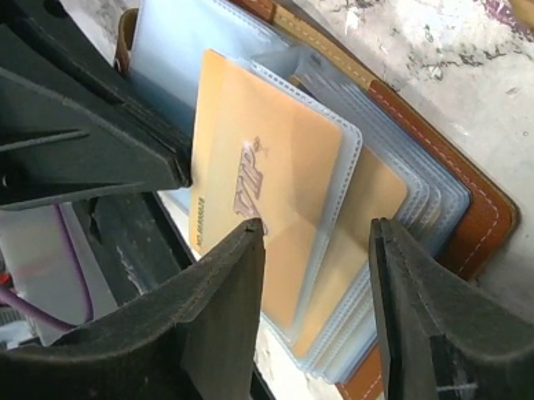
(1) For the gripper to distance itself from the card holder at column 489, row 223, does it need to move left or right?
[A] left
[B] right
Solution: A
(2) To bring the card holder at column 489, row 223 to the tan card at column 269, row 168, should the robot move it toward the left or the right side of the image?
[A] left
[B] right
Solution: A
